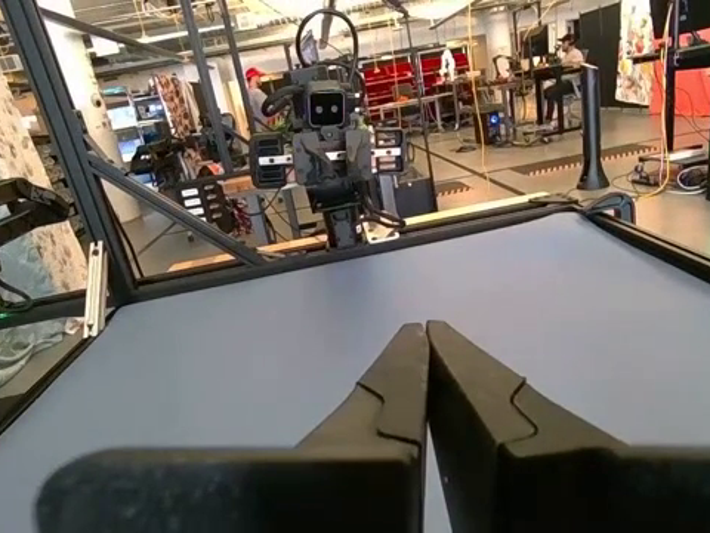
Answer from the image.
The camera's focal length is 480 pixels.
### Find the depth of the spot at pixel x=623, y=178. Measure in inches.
156.4 inches

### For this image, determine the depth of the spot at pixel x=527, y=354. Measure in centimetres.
42.6 centimetres

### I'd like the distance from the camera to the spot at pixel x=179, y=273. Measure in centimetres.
81.3 centimetres

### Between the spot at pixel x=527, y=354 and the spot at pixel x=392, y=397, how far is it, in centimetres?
39.0 centimetres

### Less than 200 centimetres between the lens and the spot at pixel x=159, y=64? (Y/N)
N

